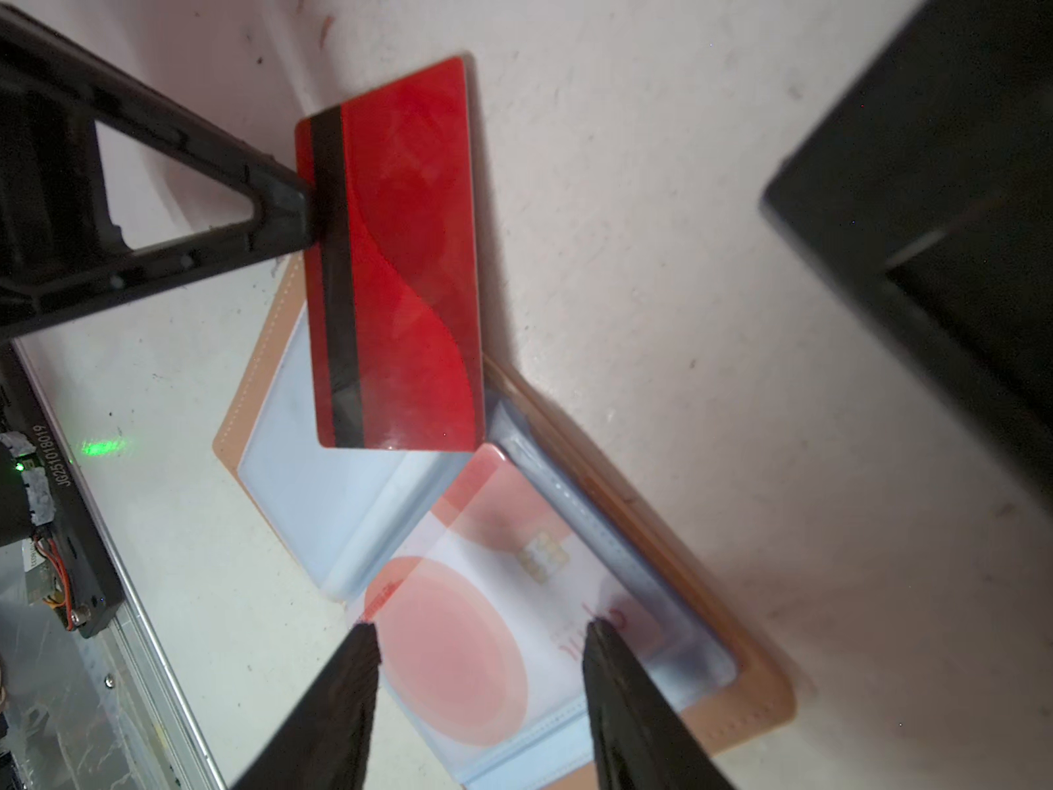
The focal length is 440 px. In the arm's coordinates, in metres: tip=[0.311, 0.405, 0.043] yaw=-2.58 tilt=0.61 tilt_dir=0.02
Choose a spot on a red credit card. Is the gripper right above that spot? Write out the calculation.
Red credit card: pixel (385, 149)
Where the gripper would land: (512, 601)
Error right in the image ≈ -0.037 m
Error up in the image ≈ 0.103 m
Image right, in the arm's axes = (cos(yaw), sin(yaw)) = (cos(-2.58), sin(-2.58)) = (-0.846, -0.533)
Image up, in the arm's axes = (-sin(yaw), cos(yaw)) = (0.533, -0.846)
Move = error right * image right + error up * image up = -0.037 * (-0.846, -0.533) + 0.103 * (0.533, -0.846) = (0.086, -0.067) m
Target = tip + move = (0.311, 0.405) + (0.086, -0.067) = (0.397, 0.338) m
Distance to move = sqrt(0.086^2 + (-0.067)^2) = 0.109 m
Lined up (within 0.02 m)? 0.109 >= 0.02, so no
